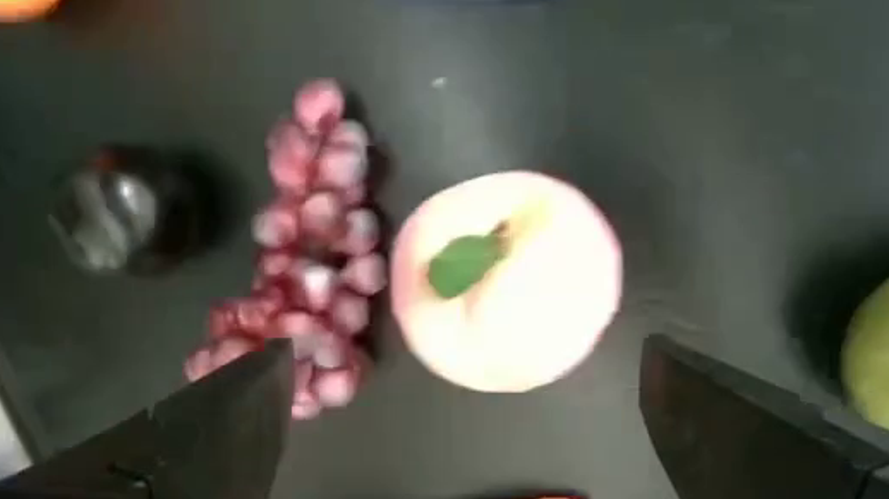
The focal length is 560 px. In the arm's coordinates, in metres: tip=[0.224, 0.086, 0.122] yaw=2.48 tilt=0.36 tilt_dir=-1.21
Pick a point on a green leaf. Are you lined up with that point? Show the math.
Green leaf: at (464, 266)
Spot straight below the gripper: (518, 307)
Gap right in the picture ≈ -0.014 m
Gap up in the picture ≈ 0.012 m
Picture right, in the arm's axes = (cos(yaw), sin(yaw)) = (cos(2.48), sin(2.48)) = (-0.789, 0.614)
Picture up, in the arm's axes = (-sin(yaw), cos(yaw)) = (-0.614, -0.789)
Move = gap right × picture right + gap up × picture up = -0.014 × (-0.789, 0.614) + 0.012 × (-0.614, -0.789) = (0.004, -0.018) m
Target = tip + move = (0.224, 0.086) + (0.004, -0.018) = (0.228, 0.068) m
Length of the move = √(0.004² + (-0.018)²) = 0.018 m
Lined up (within 0.02 m)? 0.018 < 0.02, so yes
